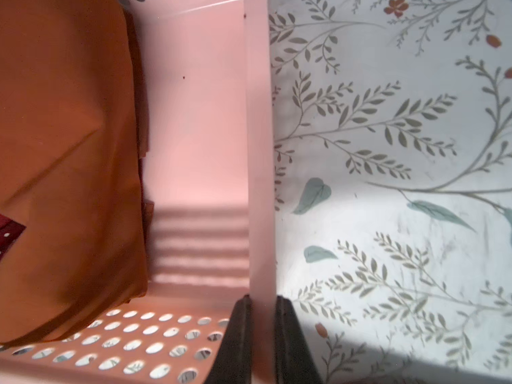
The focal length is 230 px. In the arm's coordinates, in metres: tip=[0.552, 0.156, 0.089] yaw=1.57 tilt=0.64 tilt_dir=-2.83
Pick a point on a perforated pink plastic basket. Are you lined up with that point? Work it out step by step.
Perforated pink plastic basket: at (151, 344)
Spot straight below the gripper: (270, 313)
Offset right in the picture: about -0.081 m
Offset up in the picture: about -0.034 m
Picture right, in the arm's axes = (cos(yaw), sin(yaw)) = (cos(1.57), sin(1.57)) = (0.001, 1.000)
Picture up, in the arm's axes = (-sin(yaw), cos(yaw)) = (-1.000, 0.001)
Move = offset right * picture right + offset up * picture up = -0.081 * (0.001, 1.000) + (-0.034) * (-1.000, 0.001) = (0.034, -0.081) m
Goal = tip + move = (0.552, 0.156) + (0.034, -0.081) = (0.586, 0.075) m
Distance to move = sqrt(0.034^2 + (-0.081)^2) = 0.088 m
Lined up (within 0.02 m)? 0.088 >= 0.02, so no
